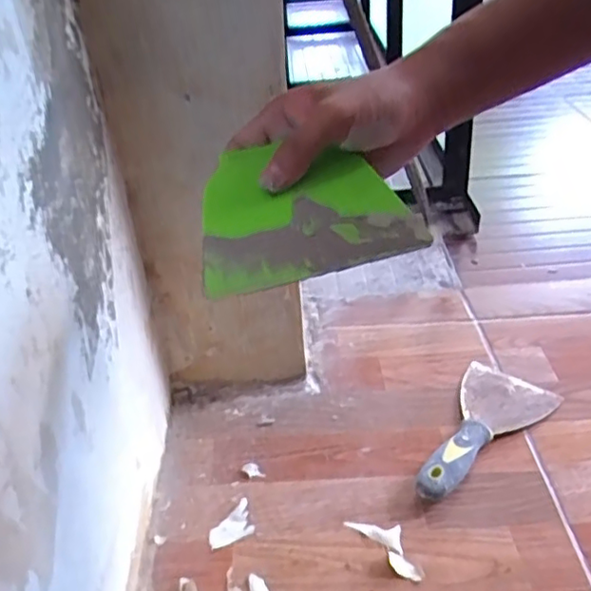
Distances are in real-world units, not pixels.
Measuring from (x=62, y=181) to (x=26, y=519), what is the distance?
200 mm

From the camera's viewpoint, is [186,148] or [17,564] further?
[186,148]

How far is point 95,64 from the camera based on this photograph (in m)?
0.470

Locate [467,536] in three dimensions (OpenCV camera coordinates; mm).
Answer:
(145, 204, 522)

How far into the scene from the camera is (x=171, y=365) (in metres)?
0.659

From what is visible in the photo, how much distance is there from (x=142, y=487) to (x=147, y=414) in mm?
62

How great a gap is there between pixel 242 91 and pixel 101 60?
11.3cm

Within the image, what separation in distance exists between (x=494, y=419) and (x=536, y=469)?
63 millimetres

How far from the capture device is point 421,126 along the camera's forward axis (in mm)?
394

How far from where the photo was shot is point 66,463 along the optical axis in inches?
14.63

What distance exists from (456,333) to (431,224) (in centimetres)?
27.4

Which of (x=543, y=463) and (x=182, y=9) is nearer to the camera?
(x=182, y=9)

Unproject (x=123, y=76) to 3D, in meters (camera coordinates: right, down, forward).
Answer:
(-0.140, -0.178, 0.501)

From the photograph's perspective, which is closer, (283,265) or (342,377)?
(283,265)

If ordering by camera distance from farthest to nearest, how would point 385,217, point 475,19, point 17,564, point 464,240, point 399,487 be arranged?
1. point 464,240
2. point 399,487
3. point 475,19
4. point 385,217
5. point 17,564

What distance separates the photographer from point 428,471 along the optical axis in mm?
545

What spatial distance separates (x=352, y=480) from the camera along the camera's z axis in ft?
1.886

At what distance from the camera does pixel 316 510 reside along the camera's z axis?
548 millimetres

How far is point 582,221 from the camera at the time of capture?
38.54 inches

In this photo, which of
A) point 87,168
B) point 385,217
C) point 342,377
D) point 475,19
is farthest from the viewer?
point 342,377

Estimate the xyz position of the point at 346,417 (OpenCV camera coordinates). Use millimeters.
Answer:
(53, 127, 639)

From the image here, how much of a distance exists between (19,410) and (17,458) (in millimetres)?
23

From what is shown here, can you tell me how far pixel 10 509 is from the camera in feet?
0.980
